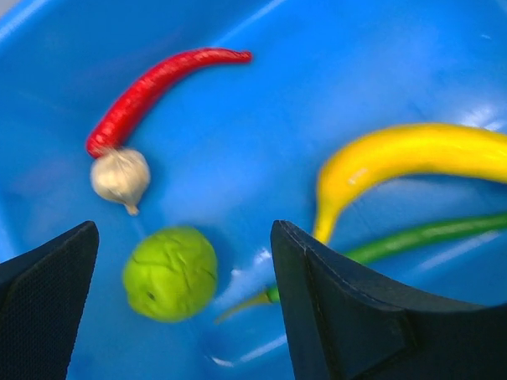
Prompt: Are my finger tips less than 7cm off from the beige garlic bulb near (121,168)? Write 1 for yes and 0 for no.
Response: 0

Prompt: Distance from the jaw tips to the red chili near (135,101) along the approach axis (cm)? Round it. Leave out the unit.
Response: 17

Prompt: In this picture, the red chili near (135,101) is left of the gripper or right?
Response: left

